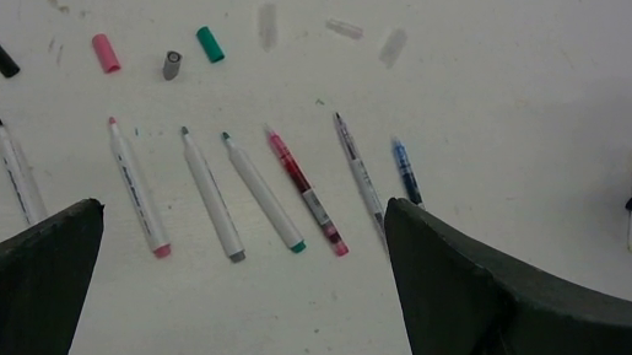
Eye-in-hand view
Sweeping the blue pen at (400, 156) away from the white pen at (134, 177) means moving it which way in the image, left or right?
Right
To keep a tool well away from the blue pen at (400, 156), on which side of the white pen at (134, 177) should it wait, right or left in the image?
Left
